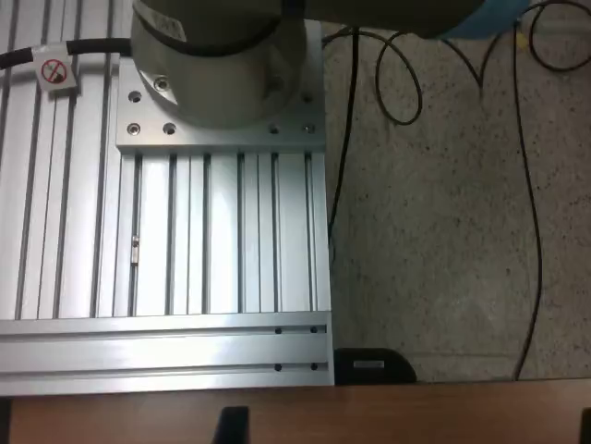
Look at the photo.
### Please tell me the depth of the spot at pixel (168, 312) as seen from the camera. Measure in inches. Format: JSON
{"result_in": 18.5}

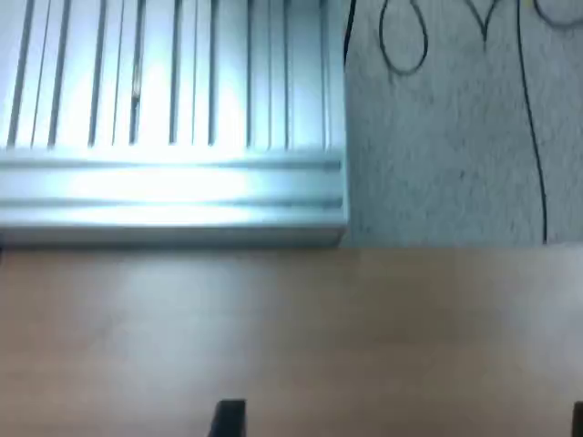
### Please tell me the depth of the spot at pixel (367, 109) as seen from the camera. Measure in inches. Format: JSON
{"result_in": 51.6}

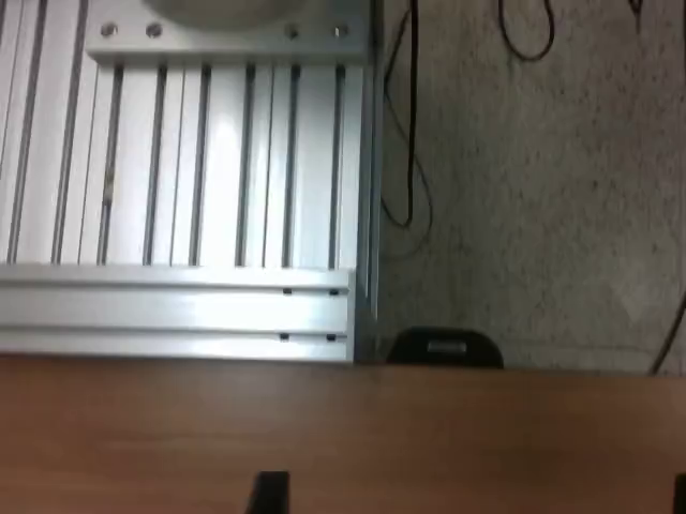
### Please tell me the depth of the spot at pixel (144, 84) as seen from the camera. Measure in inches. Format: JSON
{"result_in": 17.4}

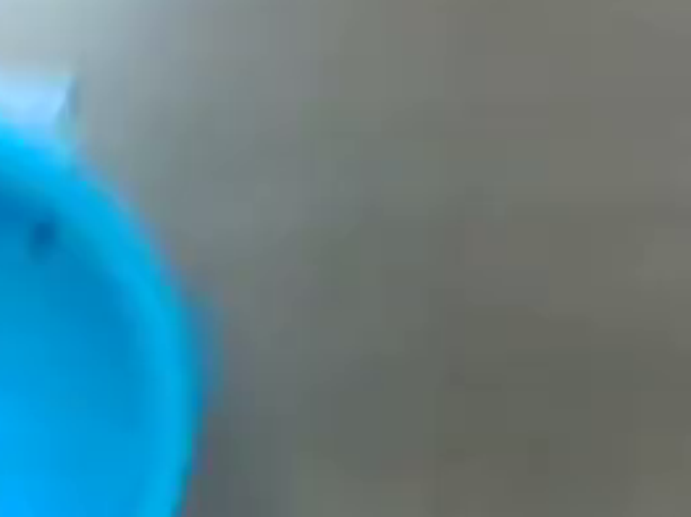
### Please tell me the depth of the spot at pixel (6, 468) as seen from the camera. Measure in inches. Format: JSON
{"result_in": 13.0}

